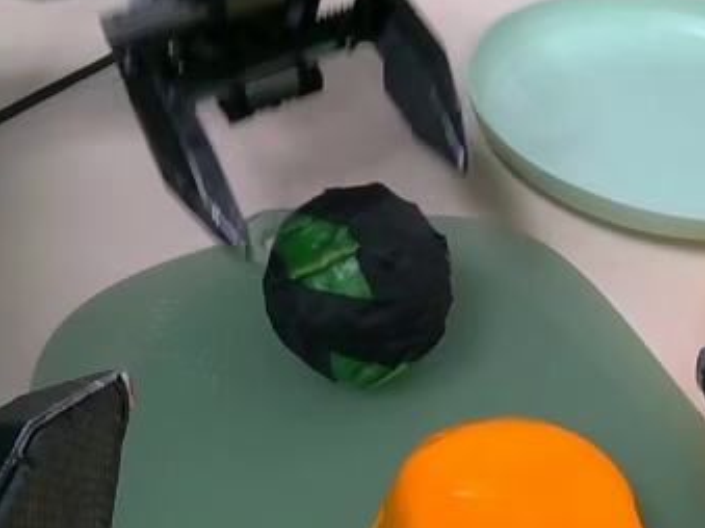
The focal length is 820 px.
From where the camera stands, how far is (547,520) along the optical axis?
0.189 metres

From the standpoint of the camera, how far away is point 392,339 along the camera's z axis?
0.833 feet

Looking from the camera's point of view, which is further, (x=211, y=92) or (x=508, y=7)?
(x=508, y=7)

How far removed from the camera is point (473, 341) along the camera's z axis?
0.302 m

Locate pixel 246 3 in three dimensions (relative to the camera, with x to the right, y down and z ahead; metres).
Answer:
(-0.034, -0.082, 0.269)

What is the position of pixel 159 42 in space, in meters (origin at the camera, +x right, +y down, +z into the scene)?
(-0.062, -0.070, 0.268)

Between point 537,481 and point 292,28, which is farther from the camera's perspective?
point 292,28

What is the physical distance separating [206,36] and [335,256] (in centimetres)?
8.6

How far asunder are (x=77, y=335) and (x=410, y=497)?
0.510 ft

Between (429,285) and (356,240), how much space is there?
1.07 inches

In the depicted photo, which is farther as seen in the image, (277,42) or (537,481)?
(277,42)

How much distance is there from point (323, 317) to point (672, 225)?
0.168m

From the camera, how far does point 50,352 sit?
29.0 cm

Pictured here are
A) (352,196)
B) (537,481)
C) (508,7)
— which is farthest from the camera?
(508,7)

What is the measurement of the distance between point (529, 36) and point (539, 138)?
0.275 ft

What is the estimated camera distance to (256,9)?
272 millimetres

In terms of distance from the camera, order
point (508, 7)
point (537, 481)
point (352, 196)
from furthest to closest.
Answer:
point (508, 7) → point (352, 196) → point (537, 481)

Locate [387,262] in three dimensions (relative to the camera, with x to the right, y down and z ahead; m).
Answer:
(0.011, 0.000, 0.253)

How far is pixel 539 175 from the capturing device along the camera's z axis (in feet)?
1.179

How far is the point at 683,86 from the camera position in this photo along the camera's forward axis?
0.440 meters

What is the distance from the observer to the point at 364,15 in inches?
11.99

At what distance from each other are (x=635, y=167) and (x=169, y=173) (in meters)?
0.221

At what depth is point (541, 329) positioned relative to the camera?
1.009ft
